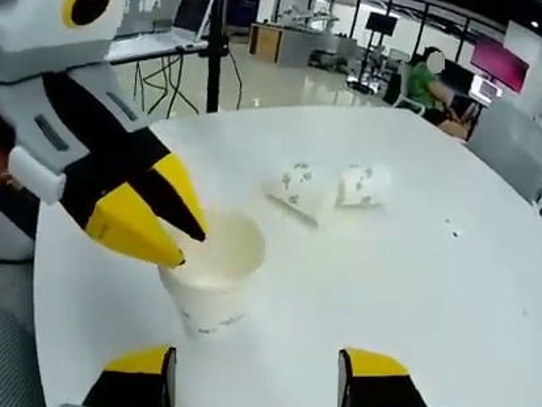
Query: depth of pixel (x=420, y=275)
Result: Around 0.320 m.
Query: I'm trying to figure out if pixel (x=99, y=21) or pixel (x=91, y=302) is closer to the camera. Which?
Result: That would be pixel (x=99, y=21).
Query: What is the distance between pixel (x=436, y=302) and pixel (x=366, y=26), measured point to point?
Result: Somewhere around 4.057 m.
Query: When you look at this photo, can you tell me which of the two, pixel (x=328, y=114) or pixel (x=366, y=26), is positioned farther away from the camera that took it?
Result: Pixel (x=366, y=26).
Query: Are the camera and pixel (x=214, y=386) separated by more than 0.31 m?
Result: no
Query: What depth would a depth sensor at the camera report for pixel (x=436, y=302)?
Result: Its depth is about 0.289 m.
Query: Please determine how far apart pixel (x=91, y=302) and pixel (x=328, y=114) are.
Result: That's roughly 0.686 m.
